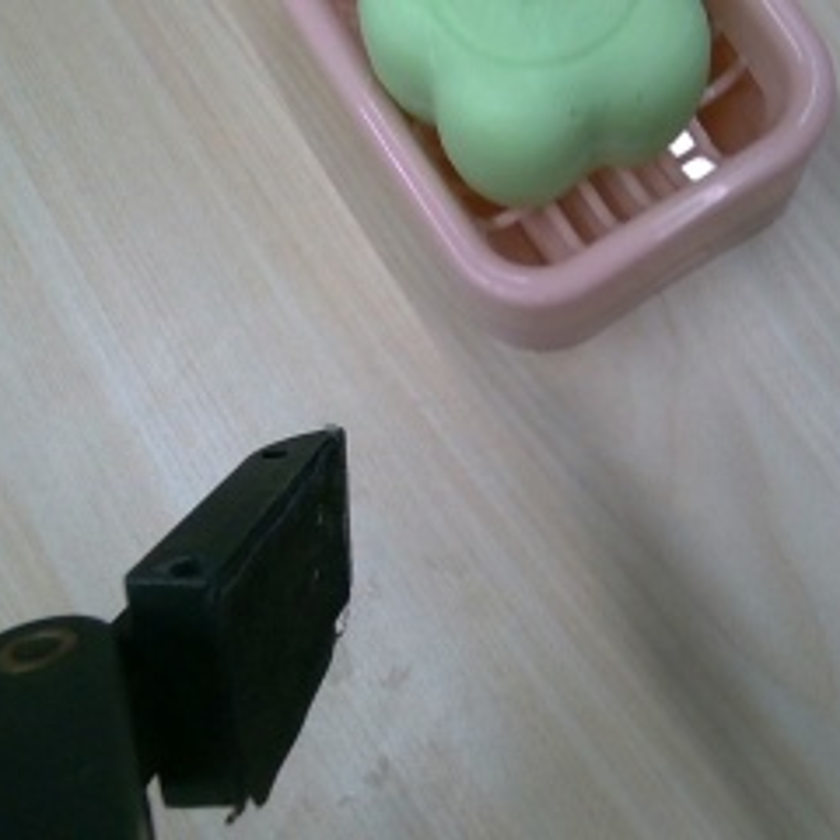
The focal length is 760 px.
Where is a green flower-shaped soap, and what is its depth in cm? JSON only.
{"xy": [544, 78], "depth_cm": 12.7}
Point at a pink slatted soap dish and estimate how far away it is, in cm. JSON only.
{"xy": [614, 278], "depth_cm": 14.4}
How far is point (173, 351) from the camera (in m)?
0.18
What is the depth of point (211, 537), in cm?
7.0
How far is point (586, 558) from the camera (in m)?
0.17
